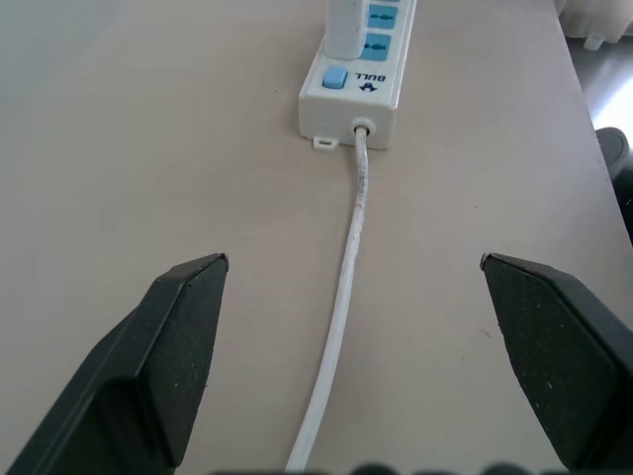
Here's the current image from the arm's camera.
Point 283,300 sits 7.3 inches from the camera.
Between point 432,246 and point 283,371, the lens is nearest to point 283,371.
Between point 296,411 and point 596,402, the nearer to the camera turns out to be point 596,402.
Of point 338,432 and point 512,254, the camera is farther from point 512,254.
